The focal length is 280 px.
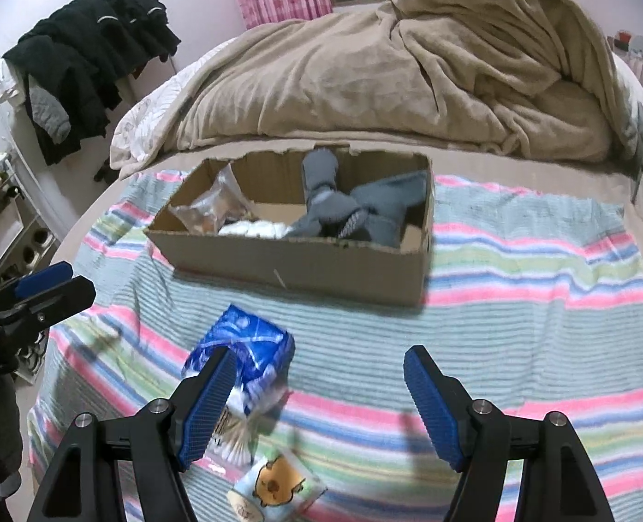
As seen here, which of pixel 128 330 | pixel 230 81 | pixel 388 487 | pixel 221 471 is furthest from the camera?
pixel 230 81

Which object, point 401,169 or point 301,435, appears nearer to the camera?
point 301,435

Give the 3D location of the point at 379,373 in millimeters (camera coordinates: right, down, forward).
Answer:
(40, 77, 183)

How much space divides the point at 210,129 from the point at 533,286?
2.053ft

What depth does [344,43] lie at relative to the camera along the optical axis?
0.413 meters

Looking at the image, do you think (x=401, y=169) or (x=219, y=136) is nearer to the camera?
(x=401, y=169)

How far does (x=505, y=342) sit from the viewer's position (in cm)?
16.3

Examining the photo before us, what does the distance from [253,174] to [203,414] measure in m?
0.274

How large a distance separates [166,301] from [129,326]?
0.161 feet

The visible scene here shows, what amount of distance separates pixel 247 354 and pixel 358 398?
83mm

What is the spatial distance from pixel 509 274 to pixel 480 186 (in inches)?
5.14

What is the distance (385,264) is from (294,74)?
0.427m

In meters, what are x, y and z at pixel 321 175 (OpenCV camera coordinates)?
(0.000, -0.073, 0.234)

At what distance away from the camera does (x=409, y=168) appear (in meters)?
0.241

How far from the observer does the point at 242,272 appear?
0.240 m

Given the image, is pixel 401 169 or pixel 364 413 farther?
pixel 401 169

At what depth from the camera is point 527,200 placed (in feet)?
0.849

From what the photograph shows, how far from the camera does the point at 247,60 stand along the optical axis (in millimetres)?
549

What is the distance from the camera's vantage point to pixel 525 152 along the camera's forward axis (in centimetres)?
35.9

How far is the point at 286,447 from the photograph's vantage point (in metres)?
0.176

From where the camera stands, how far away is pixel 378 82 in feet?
1.262

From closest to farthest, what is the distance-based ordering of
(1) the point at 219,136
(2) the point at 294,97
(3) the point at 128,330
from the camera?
(3) the point at 128,330 → (2) the point at 294,97 → (1) the point at 219,136

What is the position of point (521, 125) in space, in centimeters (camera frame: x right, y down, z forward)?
(31.5, -21.9, 32.9)
